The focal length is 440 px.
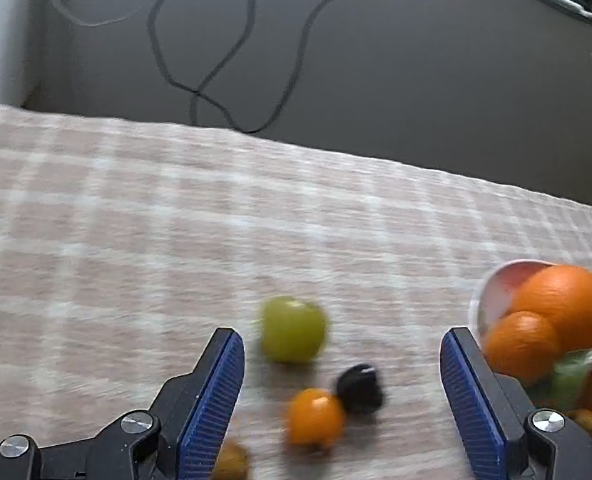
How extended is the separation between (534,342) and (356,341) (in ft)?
0.31

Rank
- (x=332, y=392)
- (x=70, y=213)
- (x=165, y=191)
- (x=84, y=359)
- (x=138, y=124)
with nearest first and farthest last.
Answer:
1. (x=84, y=359)
2. (x=332, y=392)
3. (x=70, y=213)
4. (x=165, y=191)
5. (x=138, y=124)

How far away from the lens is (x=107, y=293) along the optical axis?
0.21 meters

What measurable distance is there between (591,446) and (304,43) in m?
0.57

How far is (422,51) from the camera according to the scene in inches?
22.62

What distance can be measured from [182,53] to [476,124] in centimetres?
48.5

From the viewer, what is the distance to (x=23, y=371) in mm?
166

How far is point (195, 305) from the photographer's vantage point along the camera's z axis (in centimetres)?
22.2

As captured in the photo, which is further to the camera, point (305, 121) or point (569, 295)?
point (305, 121)

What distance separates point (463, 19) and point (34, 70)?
24.19 inches

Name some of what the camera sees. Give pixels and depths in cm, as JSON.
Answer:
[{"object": "dark fruit", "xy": [359, 388], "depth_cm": 19.2}, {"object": "brown fruit", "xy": [229, 470], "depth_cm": 14.9}, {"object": "bowl", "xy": [493, 285], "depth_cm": 24.6}, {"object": "green fruit", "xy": [293, 329], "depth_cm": 20.0}, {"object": "small orange fruit", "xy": [315, 416], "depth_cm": 17.6}]

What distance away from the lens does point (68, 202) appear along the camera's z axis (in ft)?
0.79

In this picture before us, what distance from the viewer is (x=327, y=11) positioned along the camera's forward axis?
51.5 cm

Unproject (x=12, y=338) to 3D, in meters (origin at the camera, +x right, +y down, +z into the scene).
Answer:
(-0.137, 0.048, 0.175)

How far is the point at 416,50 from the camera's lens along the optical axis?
57.4cm

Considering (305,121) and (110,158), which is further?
(305,121)

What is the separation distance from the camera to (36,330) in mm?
183

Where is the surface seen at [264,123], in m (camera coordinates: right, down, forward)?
(-0.050, -0.175, 0.644)
